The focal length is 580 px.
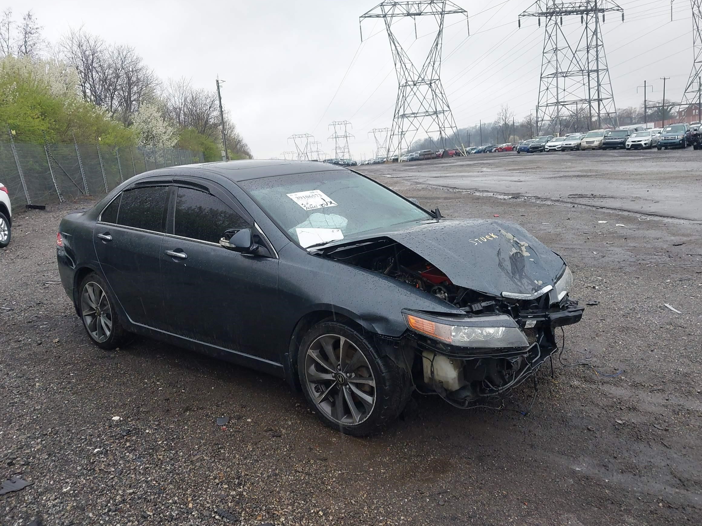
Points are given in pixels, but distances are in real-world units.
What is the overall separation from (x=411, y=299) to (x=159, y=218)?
2.49 meters

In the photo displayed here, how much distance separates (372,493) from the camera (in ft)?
9.91

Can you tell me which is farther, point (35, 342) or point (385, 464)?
point (35, 342)

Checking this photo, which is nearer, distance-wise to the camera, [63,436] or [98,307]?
[63,436]

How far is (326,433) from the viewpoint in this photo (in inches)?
144

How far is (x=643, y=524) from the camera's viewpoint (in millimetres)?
2648

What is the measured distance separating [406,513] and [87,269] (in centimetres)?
393

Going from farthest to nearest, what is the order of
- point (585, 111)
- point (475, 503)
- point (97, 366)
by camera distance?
1. point (585, 111)
2. point (97, 366)
3. point (475, 503)

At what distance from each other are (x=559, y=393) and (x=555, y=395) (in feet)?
0.15

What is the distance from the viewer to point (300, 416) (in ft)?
12.8

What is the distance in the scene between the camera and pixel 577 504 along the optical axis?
2829 mm

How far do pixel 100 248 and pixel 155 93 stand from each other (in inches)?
2377

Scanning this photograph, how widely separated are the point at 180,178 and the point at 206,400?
181 centimetres

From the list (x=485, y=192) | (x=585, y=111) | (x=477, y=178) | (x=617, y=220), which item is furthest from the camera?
(x=585, y=111)

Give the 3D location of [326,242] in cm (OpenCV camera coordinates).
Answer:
(-17, -14, 394)

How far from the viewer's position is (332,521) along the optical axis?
9.25 ft

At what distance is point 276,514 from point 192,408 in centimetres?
148

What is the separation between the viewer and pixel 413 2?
203 ft

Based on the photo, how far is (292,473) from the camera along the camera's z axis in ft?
10.6

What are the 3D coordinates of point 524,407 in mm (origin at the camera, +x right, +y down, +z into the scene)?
(1147, 960, 3808)

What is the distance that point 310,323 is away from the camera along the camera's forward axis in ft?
12.0

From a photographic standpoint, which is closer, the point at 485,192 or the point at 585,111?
the point at 485,192

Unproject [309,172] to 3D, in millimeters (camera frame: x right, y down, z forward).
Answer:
(-349, -762, 4828)
